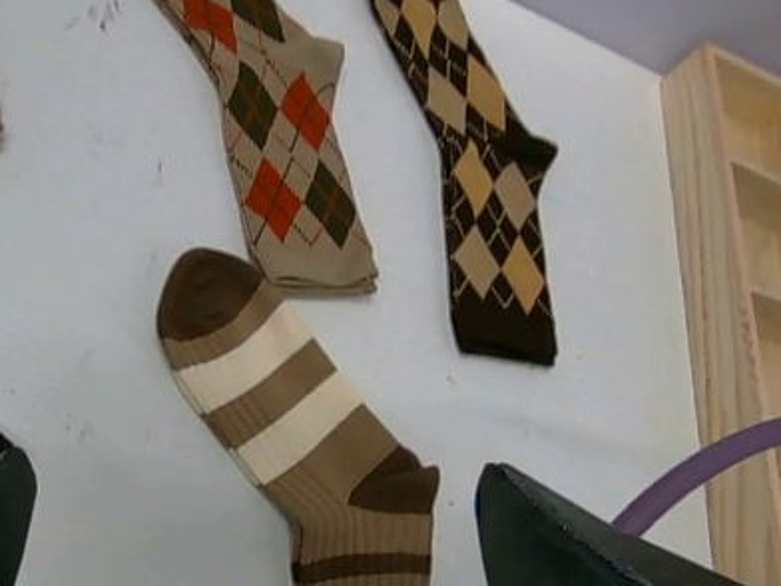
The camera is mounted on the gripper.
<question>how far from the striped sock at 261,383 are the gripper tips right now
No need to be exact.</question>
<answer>26 centimeters</answer>
